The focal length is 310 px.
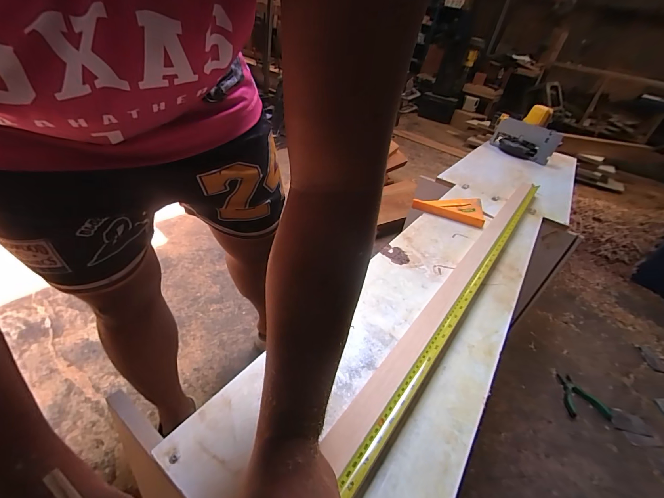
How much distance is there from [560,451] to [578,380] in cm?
31.2

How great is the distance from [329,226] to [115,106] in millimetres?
194

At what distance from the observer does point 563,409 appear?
0.960 m

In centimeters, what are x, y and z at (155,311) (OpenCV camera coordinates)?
(-34.3, 12.1, 59.8)

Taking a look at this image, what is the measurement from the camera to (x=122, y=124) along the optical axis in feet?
0.901

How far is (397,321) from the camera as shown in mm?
488

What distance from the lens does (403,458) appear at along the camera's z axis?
33.2 cm

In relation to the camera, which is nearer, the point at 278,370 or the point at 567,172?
the point at 278,370

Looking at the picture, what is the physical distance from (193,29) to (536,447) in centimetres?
116.6

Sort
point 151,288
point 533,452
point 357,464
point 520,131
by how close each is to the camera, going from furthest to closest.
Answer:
point 520,131 > point 533,452 > point 151,288 > point 357,464

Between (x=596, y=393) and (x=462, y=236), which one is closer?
(x=462, y=236)

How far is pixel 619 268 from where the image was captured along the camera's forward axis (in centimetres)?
143.4

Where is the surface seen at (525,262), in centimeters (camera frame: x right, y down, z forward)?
(42.9, 3.0, 68.3)

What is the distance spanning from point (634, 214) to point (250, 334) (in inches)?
74.75

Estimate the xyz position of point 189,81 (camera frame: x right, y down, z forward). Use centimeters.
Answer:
(-11.5, -13.6, 24.9)

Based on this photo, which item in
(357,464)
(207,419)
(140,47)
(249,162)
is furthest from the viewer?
(249,162)

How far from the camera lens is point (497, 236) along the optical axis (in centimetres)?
68.3

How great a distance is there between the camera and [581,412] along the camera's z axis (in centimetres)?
93.8

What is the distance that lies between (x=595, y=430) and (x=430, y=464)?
3.008ft

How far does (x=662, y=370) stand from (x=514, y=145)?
989mm

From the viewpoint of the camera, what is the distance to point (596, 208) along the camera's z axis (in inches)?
65.97

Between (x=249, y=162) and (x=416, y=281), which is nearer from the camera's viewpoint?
(x=249, y=162)

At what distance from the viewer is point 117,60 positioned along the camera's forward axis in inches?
8.05
